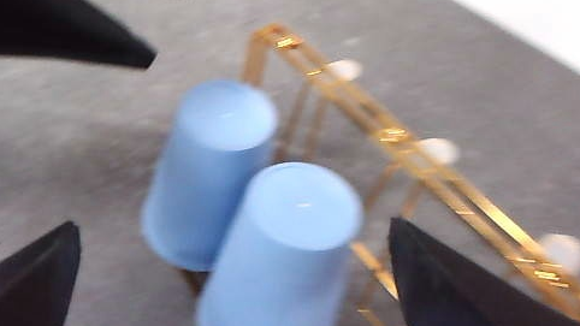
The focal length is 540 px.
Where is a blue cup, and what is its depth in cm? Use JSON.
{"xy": [274, 290], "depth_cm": 26.7}
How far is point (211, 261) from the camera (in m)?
0.35
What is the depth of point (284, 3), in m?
0.69
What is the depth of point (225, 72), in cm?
57.7
